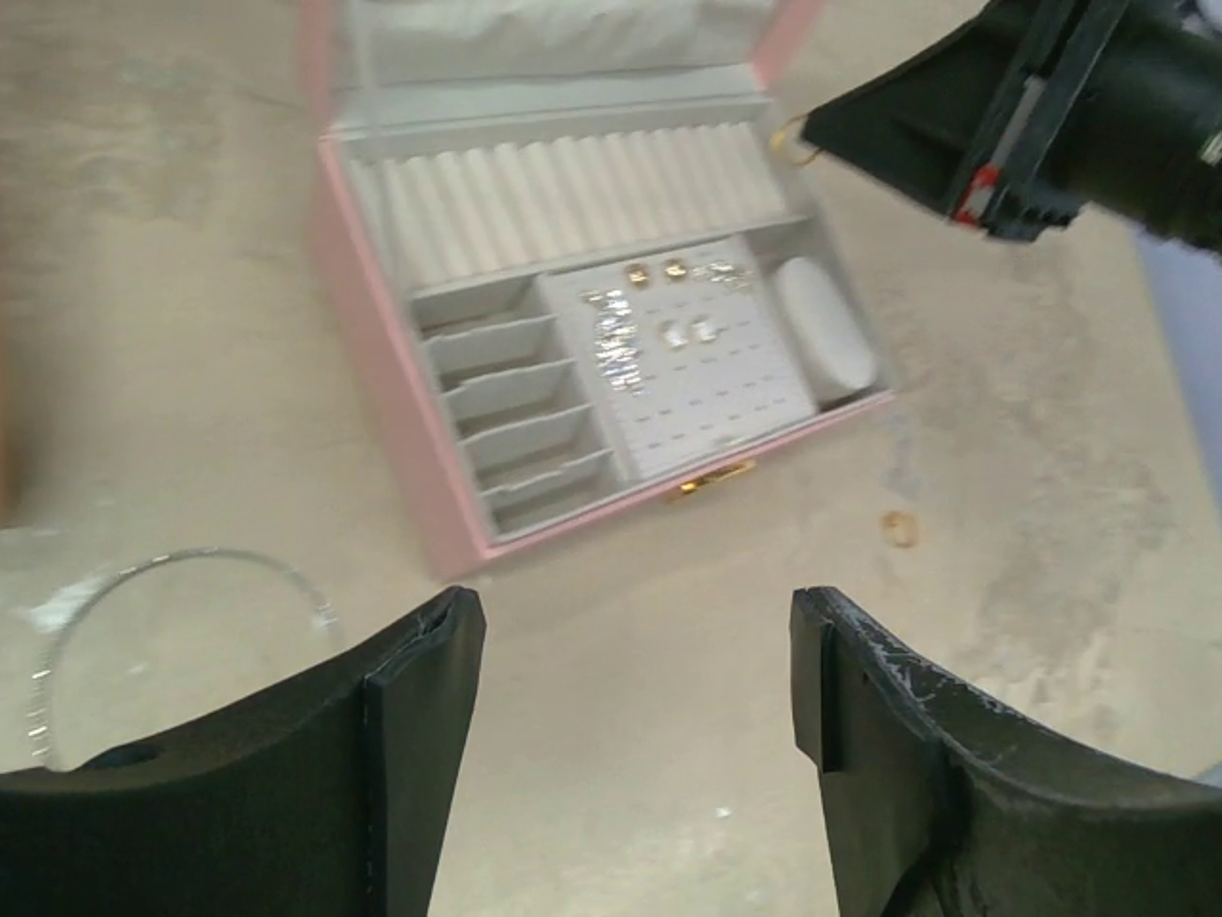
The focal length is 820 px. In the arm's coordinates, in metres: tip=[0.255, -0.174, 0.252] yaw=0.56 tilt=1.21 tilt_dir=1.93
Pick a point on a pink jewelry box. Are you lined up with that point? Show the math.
Pink jewelry box: pixel (478, 96)
Going straight down, the gripper lands at: (402, 686)
Error right in the image ≈ -0.013 m, ignoring height (the point only appears right of the landing spot because of the viewpoint)
Error up in the image ≈ 0.232 m
Image right, in the arm's axes = (cos(yaw), sin(yaw)) = (cos(0.56), sin(0.56)) = (0.847, 0.531)
Image up, in the arm's axes = (-sin(yaw), cos(yaw)) = (-0.531, 0.847)
Move = error right × image right + error up × image up = -0.013 × (0.847, 0.531) + 0.232 × (-0.531, 0.847) = (-0.134, 0.190) m
New position = tip + move = (0.255, -0.174) + (-0.134, 0.190) = (0.121, 0.016) m
Distance to move = √((-0.134)² + 0.190²) = 0.232 m
Lined up (within 0.02 m)? 0.232 ≥ 0.02, so no
